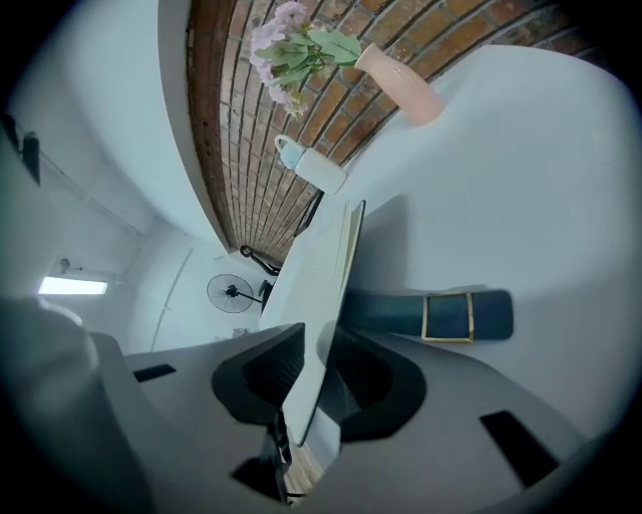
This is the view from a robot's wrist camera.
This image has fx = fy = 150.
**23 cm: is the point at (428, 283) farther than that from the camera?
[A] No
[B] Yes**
A

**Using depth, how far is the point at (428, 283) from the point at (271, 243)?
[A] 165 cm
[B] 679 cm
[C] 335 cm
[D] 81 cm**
A

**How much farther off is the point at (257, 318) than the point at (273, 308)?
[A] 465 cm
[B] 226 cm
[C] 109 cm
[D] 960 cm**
B

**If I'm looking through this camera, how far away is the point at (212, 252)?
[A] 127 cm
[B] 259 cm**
B

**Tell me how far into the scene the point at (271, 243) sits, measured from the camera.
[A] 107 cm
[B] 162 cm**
B

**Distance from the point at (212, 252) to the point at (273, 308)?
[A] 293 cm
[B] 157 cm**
A

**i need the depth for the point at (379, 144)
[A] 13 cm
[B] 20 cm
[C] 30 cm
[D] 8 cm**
C

